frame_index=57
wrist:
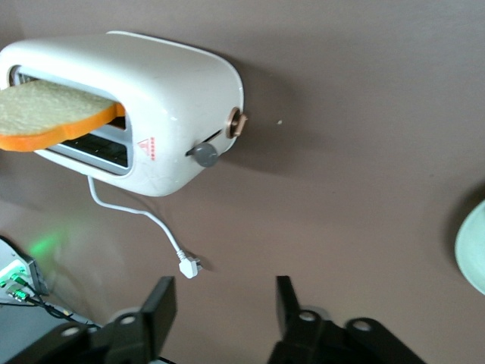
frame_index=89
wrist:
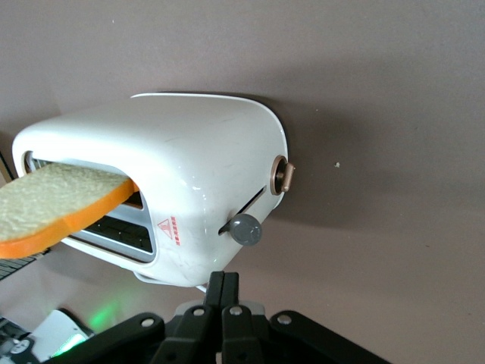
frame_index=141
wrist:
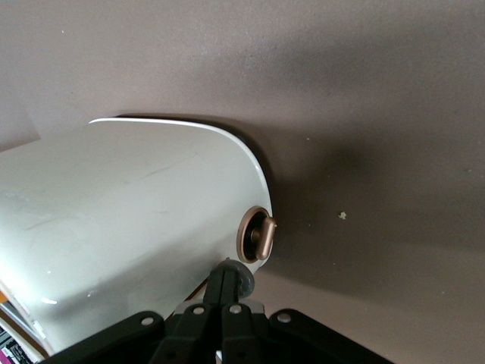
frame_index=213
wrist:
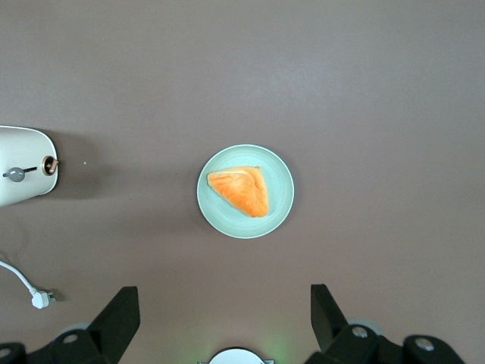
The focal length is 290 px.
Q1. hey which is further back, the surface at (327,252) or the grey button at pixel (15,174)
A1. The surface at (327,252).

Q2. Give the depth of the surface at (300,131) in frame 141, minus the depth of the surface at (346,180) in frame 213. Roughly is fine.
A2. -42 cm.

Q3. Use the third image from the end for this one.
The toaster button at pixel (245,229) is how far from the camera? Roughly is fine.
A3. 20 cm.

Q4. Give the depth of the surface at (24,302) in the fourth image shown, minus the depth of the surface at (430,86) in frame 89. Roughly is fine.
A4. 44 cm.

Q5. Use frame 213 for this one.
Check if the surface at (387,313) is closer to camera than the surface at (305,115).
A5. No.

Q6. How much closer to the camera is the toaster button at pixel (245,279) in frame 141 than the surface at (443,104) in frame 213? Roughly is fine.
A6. 44 cm.

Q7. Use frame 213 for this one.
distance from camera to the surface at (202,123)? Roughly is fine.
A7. 59 cm.

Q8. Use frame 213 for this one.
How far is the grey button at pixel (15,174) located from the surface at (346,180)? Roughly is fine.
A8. 60 cm.

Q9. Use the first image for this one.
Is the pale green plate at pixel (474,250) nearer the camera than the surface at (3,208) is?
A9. Yes.

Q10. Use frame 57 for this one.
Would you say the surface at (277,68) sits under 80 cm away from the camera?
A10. Yes.

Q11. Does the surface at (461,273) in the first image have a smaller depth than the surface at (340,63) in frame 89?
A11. No.

